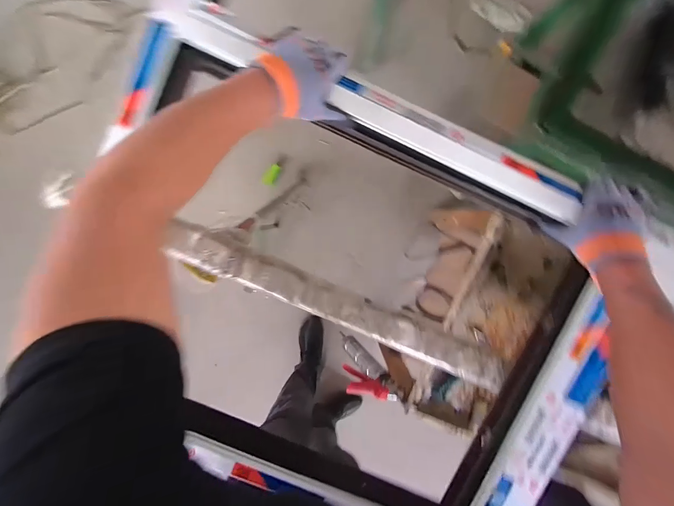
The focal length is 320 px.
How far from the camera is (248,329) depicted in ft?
3.85

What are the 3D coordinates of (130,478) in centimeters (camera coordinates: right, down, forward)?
(-16.4, 18.0, 25.5)

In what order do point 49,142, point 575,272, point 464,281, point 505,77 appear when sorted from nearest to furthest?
point 575,272 < point 464,281 < point 505,77 < point 49,142

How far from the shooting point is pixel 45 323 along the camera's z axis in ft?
0.64

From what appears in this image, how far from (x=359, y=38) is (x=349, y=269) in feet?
2.95

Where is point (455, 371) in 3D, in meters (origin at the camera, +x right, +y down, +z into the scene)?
(0.212, 0.213, 0.574)

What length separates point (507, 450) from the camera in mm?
532

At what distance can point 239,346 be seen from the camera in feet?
3.74

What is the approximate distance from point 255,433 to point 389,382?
1.439ft

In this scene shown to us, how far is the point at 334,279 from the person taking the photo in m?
1.27

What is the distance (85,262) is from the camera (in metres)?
0.22

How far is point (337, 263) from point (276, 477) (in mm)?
810

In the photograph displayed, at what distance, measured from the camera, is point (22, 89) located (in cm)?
135.6

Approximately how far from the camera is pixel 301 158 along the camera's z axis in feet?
4.02

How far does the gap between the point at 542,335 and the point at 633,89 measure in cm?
58.1

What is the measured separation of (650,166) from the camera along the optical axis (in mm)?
646

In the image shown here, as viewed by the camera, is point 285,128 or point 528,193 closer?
point 528,193

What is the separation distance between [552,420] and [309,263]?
92.8 cm

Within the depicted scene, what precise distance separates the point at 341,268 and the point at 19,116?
1.53 meters

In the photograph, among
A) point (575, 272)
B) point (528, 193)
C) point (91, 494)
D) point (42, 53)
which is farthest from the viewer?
point (42, 53)

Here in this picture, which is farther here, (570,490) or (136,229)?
(570,490)

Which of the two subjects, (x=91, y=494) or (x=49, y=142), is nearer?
(x=91, y=494)

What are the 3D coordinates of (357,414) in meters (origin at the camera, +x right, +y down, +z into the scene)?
(0.088, 0.696, 1.378)
